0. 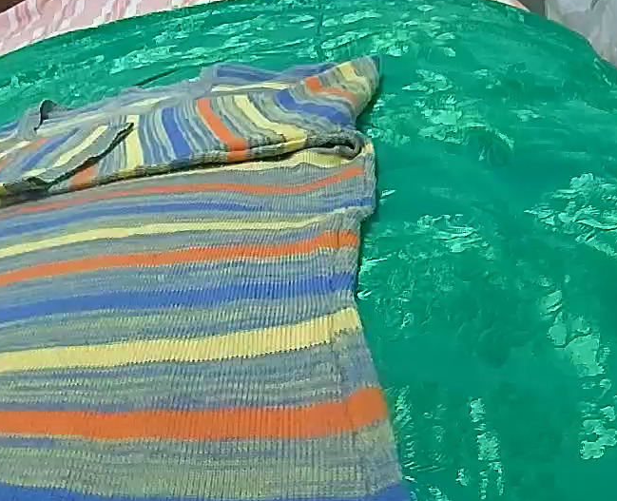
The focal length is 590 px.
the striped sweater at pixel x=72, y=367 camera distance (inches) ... 6.7
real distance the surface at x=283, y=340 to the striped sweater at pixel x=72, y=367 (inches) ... 2.7
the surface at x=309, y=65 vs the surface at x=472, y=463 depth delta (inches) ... 13.1
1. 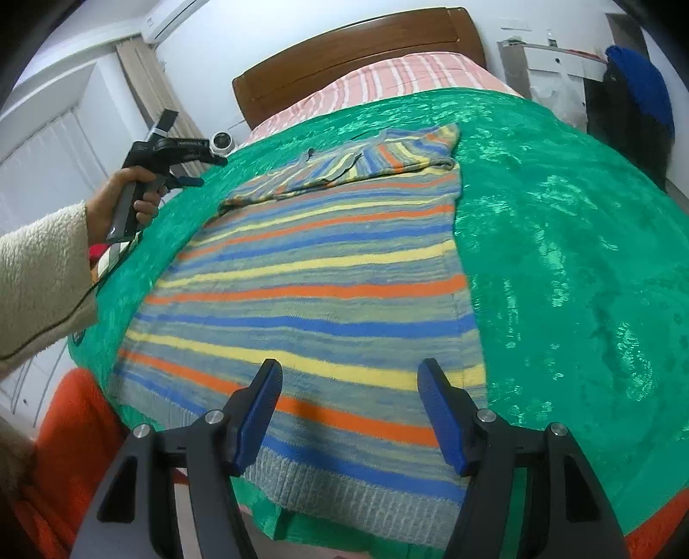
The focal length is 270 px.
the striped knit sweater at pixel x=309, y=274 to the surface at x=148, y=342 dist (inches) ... 7.8
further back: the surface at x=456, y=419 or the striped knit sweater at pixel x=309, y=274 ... striped knit sweater at pixel x=309, y=274
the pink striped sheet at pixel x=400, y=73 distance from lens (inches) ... 40.4
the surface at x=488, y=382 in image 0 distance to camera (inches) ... 6.1
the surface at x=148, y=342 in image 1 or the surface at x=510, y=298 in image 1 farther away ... surface at x=148, y=342 in image 1
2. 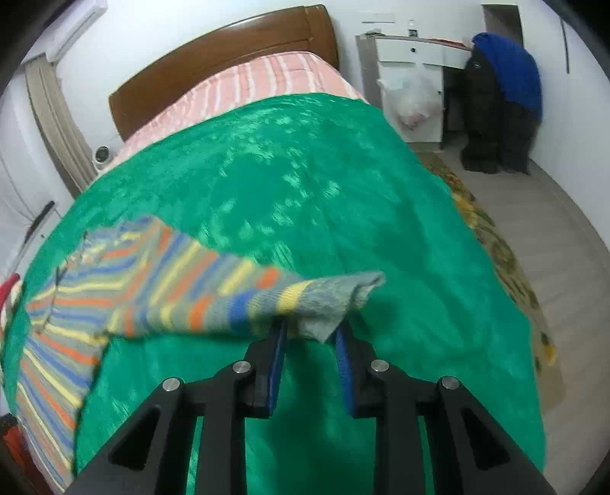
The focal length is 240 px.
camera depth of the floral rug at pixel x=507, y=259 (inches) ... 27.3
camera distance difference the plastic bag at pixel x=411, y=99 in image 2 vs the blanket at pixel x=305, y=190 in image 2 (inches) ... 27.4
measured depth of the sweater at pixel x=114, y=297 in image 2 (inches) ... 7.8
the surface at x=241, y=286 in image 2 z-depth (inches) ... 6.4
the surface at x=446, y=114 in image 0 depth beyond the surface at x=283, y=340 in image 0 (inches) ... 6.6
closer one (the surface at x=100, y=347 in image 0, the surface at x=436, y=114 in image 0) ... surface at x=100, y=347 in image 0
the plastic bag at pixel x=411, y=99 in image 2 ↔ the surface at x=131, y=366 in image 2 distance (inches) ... 55.8
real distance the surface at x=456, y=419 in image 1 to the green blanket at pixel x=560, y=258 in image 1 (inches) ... 5.3
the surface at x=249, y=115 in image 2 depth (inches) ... 22.1
